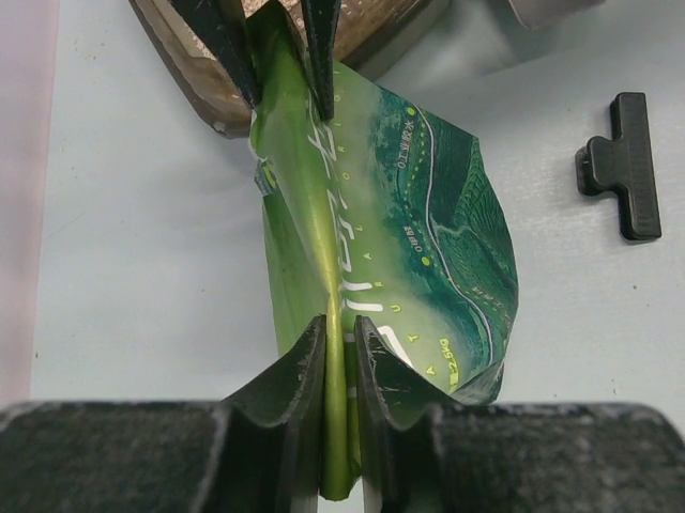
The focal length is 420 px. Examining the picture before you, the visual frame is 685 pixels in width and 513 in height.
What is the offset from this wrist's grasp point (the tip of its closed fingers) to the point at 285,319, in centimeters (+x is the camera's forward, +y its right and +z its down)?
(3.4, -2.5, 0.8)

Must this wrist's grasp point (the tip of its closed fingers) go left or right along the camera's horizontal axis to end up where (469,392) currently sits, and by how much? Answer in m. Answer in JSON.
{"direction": "right", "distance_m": 0.056}

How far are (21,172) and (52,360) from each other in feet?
0.723

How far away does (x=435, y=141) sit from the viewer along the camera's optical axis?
228mm

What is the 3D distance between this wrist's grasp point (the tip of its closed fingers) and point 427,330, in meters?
0.037

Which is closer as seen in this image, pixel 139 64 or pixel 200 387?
pixel 200 387

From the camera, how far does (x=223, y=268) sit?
1.276 feet

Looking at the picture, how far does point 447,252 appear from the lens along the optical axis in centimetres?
20.5

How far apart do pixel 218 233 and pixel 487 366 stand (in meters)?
0.295

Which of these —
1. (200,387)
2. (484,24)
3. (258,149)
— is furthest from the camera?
(200,387)

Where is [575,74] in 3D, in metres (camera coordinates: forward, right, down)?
(0.304, 0.168, -0.136)

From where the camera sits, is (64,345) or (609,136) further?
(64,345)

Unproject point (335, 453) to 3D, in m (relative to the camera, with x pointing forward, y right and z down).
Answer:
(0.108, -0.003, 0.051)

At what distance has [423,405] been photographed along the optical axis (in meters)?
0.072

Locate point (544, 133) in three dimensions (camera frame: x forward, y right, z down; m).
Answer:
(0.306, 0.146, -0.093)

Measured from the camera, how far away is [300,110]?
159mm

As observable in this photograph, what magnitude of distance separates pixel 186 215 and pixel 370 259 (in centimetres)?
29.6

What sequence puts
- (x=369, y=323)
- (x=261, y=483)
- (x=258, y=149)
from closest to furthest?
(x=261, y=483) → (x=369, y=323) → (x=258, y=149)

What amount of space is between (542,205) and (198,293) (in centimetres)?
30.5

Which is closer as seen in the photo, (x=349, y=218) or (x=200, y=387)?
(x=349, y=218)

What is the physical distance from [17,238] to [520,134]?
0.529 meters

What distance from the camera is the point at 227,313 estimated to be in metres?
0.380

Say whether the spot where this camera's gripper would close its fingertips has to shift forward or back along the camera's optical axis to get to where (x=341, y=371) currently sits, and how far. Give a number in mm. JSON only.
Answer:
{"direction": "back", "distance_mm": 31}

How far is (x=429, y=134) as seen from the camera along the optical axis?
0.227 meters

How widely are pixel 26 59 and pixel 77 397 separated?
40.5 cm

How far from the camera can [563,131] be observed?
301mm

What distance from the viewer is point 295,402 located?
0.073 metres
